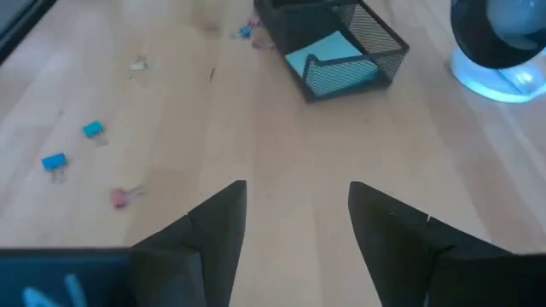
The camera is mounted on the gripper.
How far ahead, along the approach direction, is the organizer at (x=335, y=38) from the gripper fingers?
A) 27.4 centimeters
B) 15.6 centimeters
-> A
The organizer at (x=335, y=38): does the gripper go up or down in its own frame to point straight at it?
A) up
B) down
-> A
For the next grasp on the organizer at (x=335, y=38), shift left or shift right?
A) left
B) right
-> B
